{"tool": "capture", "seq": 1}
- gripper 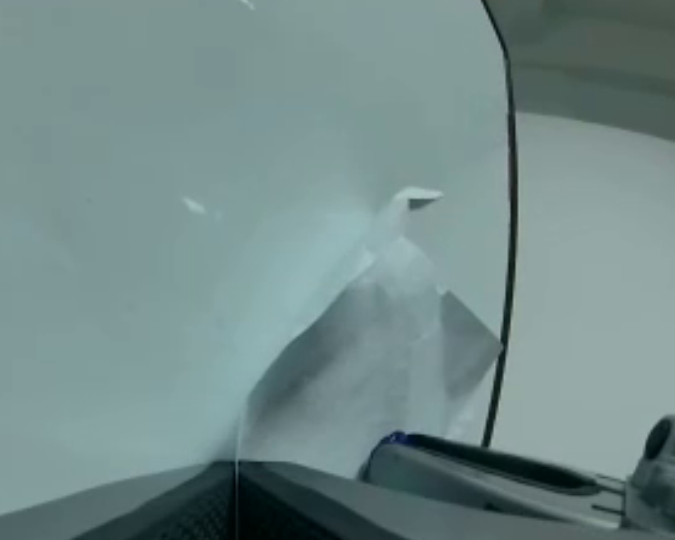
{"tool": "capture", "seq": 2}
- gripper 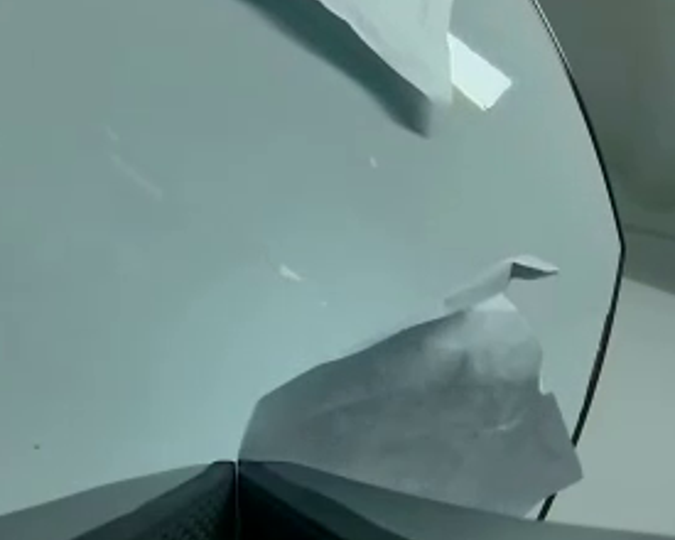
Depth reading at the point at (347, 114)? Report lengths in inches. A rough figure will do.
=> about 7 inches
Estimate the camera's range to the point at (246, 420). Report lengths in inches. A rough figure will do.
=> about 6 inches
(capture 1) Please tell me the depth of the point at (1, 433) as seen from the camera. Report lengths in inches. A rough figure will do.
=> about 2 inches
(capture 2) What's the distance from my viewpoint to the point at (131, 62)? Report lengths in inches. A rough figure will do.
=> about 5 inches
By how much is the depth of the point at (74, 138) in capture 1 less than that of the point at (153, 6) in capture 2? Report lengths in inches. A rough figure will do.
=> 2 inches
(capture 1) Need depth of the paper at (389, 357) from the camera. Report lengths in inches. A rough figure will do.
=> about 7 inches
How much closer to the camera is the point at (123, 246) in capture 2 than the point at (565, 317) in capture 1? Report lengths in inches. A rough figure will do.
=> 43 inches
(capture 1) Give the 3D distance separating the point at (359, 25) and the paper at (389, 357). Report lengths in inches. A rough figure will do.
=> about 6 inches
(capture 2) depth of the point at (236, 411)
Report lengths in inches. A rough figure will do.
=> about 6 inches
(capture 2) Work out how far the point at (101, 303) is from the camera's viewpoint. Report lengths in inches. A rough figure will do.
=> about 4 inches
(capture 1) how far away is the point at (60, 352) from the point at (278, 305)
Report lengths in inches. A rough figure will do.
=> about 3 inches
